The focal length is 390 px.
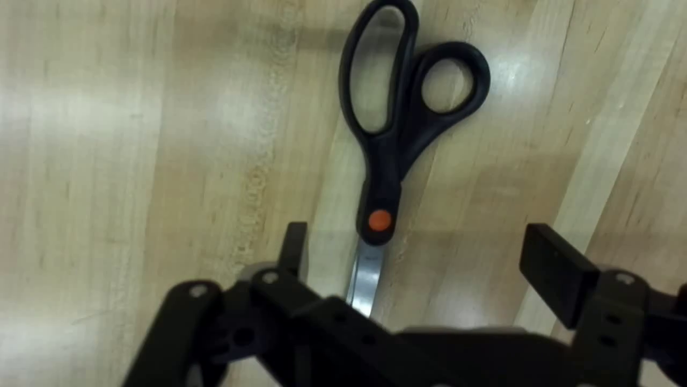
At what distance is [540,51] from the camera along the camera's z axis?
19.5 centimetres

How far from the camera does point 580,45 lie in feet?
0.644

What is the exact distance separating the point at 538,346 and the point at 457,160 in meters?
0.128

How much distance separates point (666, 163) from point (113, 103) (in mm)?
289

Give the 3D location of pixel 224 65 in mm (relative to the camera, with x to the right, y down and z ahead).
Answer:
(-55, -58, 179)

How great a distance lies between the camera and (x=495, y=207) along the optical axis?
21.5 centimetres

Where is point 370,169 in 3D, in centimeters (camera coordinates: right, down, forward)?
(1.3, -1.2, 18.8)

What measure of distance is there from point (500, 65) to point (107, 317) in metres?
0.238

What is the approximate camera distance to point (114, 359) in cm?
21.3

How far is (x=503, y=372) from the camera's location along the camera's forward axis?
8.2cm

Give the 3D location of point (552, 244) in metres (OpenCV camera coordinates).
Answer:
(0.073, 0.018, 0.138)

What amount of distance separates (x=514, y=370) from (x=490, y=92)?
0.489 ft

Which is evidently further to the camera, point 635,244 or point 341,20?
point 635,244

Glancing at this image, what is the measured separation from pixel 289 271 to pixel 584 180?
180mm

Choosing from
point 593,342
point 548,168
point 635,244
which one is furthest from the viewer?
point 635,244

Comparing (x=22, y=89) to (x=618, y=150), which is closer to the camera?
(x=22, y=89)

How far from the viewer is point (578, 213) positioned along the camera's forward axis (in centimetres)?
22.3

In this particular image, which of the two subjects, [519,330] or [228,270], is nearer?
[519,330]

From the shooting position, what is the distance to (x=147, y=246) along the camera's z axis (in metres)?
0.198

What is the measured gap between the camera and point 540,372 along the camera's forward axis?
0.082 metres

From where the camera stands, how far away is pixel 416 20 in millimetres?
172

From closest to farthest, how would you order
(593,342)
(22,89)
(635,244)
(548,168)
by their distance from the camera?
1. (593,342)
2. (22,89)
3. (548,168)
4. (635,244)

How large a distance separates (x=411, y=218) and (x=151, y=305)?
14.5cm
